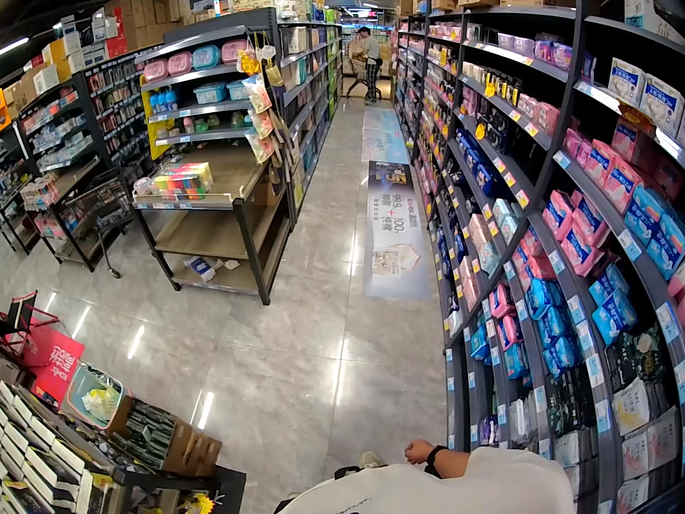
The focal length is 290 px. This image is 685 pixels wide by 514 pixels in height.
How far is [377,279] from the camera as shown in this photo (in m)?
2.07

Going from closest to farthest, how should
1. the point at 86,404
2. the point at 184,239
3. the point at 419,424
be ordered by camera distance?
1. the point at 86,404
2. the point at 419,424
3. the point at 184,239

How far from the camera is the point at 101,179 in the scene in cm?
189.8

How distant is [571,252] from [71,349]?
122.27 inches

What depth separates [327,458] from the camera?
48.18 inches

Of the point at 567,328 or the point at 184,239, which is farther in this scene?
the point at 184,239

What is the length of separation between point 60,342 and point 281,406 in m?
2.15

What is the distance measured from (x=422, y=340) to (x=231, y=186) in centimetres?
148.4

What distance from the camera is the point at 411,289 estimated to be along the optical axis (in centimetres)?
198.1

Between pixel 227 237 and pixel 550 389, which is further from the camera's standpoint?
pixel 227 237

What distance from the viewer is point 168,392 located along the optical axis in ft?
4.70

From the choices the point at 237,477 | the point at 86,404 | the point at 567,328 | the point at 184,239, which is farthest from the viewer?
the point at 184,239

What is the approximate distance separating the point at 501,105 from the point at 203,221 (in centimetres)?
180.8

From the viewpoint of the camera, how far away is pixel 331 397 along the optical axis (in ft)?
5.13

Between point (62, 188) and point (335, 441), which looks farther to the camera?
point (62, 188)

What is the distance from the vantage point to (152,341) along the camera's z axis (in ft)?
5.44

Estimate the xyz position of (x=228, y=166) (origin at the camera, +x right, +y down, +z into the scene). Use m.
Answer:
(-0.672, -0.542, 1.543)

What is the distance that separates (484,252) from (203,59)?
1.77 metres

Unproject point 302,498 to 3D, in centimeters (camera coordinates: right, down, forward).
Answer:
(-5.9, 43.1, 36.8)

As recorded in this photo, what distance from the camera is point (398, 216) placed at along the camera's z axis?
2.56m

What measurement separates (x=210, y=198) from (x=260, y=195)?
44.9 centimetres

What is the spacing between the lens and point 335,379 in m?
1.65

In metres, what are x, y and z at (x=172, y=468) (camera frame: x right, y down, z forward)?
(-0.678, 0.884, 0.775)
